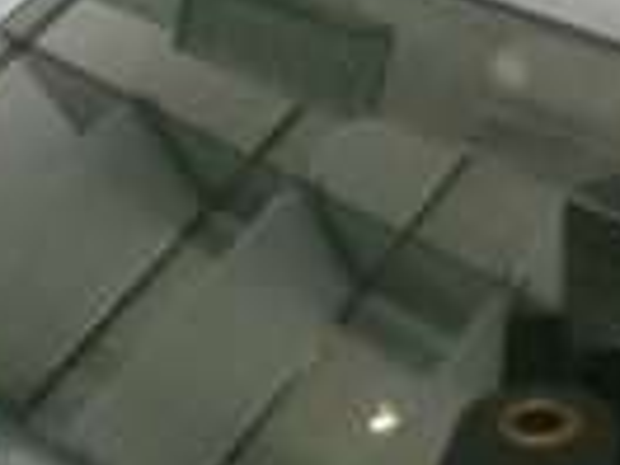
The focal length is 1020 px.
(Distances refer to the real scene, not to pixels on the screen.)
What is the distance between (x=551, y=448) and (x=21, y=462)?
19.0cm

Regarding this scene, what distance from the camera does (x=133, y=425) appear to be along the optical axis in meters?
0.195

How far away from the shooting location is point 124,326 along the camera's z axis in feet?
0.815

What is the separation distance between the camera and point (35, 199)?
8.86 inches

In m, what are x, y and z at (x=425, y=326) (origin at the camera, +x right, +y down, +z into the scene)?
(0.025, 0.020, 0.220)

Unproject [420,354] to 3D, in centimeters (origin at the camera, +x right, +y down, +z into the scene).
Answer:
(2.4, 2.6, 21.9)

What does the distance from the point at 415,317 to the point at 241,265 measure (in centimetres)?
4.3

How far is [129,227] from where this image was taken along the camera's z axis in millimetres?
247

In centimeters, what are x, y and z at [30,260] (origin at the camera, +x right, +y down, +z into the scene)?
(-5.6, 0.6, 23.1)

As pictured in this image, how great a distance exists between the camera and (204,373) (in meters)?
0.203

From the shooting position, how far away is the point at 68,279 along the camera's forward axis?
241mm

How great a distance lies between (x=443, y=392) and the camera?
0.560 ft

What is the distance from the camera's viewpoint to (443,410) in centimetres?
17.2

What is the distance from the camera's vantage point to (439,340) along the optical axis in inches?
8.58

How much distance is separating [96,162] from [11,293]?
3.2 centimetres
